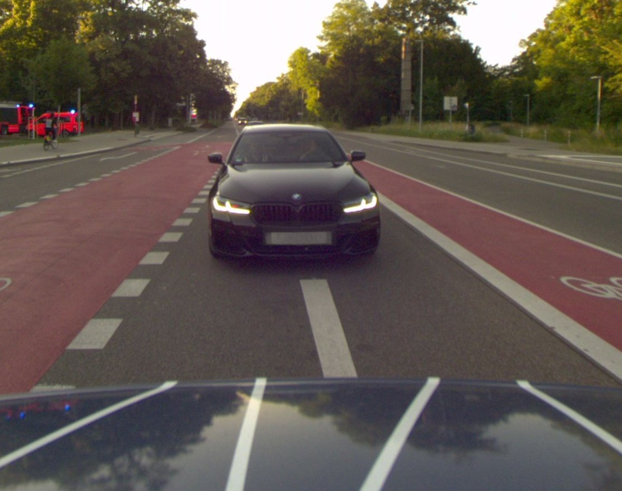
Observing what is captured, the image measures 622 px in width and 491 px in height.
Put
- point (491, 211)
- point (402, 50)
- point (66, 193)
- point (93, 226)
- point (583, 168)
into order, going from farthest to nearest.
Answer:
point (402, 50), point (583, 168), point (66, 193), point (491, 211), point (93, 226)

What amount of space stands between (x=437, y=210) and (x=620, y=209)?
3.65 meters

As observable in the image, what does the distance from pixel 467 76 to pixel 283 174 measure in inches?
2424

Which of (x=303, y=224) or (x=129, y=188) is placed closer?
(x=303, y=224)

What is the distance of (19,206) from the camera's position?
9.93 metres

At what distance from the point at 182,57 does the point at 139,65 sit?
5.21m

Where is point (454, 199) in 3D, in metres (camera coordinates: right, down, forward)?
(2.93, -1.02, 11.04)

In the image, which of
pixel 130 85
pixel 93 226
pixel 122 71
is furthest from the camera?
pixel 130 85

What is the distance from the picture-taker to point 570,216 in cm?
945

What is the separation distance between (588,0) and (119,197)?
49.2 m

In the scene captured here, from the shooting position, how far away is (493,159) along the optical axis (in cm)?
2317

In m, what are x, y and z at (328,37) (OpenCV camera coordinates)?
(2.55, -31.48, 73.81)

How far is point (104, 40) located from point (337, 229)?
49481 mm

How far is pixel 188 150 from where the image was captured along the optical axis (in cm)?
2489

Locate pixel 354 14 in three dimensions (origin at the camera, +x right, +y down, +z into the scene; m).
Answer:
(6.24, -32.90, 69.31)

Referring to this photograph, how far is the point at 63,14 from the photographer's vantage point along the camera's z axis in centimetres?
5452

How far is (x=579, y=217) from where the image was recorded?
943cm

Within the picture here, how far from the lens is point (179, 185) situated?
1249cm

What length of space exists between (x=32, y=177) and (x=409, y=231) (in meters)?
12.2

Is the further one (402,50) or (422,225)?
(402,50)

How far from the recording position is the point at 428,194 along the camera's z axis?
454 inches

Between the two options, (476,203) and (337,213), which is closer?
(337,213)

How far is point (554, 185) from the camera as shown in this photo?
46.2ft
